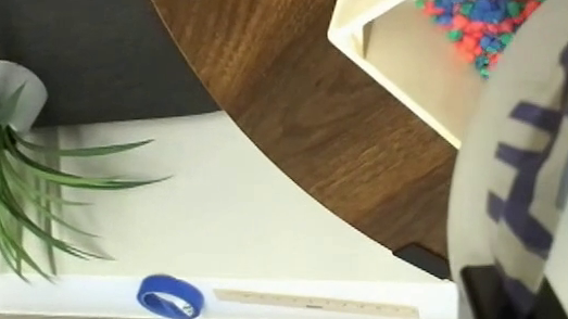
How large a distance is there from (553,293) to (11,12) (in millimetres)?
1019

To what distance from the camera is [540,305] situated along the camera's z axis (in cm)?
13.9

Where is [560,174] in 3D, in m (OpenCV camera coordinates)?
(0.049, 0.003, 0.138)

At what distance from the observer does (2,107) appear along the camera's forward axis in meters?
1.079

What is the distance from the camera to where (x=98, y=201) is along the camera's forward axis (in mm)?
1223

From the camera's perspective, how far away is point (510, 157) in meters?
0.147

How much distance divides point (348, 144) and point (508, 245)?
1.196 ft

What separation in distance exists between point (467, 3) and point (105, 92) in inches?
32.27

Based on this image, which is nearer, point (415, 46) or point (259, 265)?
point (415, 46)

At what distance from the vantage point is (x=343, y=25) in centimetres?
32.9

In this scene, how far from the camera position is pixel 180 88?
1094mm

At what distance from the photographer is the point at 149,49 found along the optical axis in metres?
1.046

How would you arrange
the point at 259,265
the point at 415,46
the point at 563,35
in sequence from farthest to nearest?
1. the point at 259,265
2. the point at 415,46
3. the point at 563,35

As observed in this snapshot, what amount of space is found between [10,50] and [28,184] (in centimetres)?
19.4

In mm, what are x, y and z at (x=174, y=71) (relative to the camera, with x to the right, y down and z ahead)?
(-140, -114, 1068)

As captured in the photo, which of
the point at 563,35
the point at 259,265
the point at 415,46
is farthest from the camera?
the point at 259,265

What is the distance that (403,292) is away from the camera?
3.408 ft

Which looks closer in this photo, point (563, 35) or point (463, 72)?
point (563, 35)

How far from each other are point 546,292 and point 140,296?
1123 millimetres

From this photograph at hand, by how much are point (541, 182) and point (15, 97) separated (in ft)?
3.391

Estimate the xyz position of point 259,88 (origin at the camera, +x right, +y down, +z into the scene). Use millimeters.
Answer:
(-14, -42, 484)

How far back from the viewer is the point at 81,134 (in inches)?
50.21
